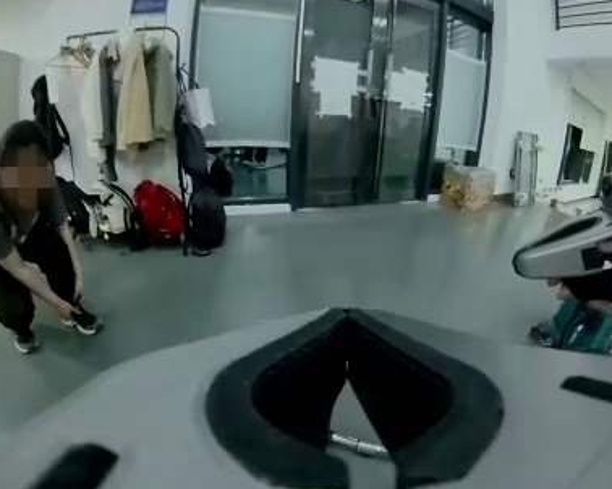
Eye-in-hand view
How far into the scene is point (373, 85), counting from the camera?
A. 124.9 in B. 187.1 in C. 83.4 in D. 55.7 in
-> C.
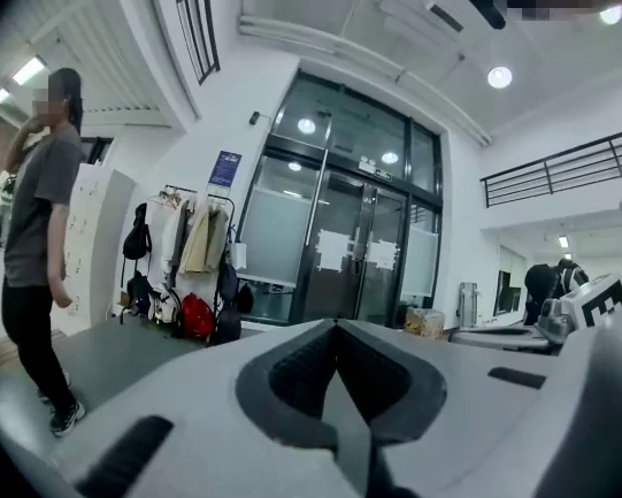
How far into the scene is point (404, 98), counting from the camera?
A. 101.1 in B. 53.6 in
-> A.
